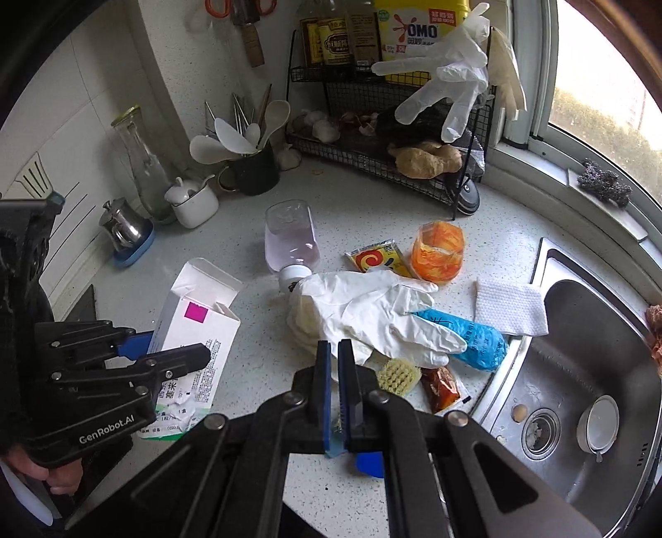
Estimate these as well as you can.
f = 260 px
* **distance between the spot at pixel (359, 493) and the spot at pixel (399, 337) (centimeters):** 16.1
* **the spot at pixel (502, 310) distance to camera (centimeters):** 24.4
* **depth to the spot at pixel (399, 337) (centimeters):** 24.0
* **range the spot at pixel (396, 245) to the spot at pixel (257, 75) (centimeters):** 42.5
